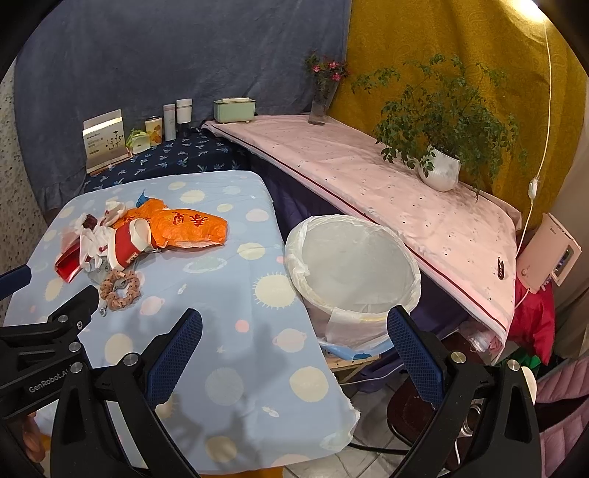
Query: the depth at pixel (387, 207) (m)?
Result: It's 0.504 m away.
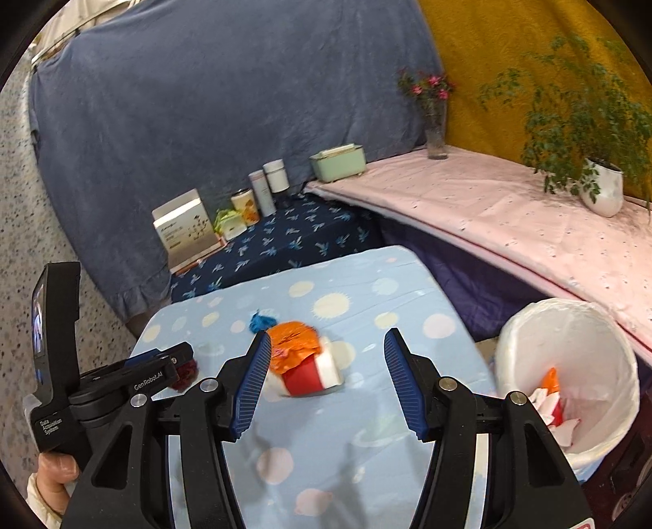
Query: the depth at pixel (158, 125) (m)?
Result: It's 0.638 m away.
